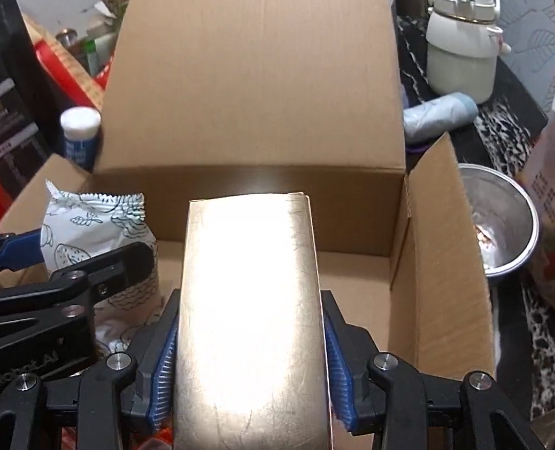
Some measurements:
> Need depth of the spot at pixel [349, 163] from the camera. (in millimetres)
186 millimetres
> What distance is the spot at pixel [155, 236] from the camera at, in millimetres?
280 millimetres
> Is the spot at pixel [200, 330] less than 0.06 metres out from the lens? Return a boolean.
false
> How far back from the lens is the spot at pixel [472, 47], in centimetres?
29.0 centimetres
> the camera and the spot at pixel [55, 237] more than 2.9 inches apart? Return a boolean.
true
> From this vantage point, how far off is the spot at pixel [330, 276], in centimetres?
23.8 centimetres
